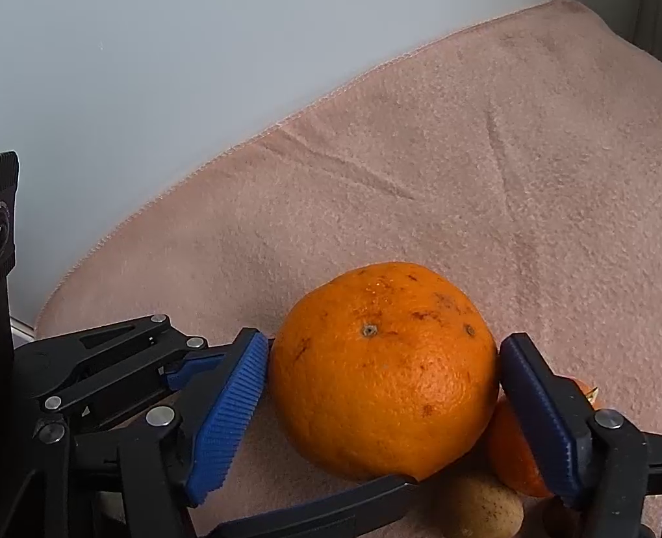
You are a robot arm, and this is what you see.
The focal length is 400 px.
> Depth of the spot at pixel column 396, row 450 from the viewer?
9.4 cm
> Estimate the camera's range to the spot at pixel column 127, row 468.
6.2 cm
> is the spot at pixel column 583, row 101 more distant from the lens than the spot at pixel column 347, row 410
yes
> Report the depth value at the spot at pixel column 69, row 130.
16.0 cm
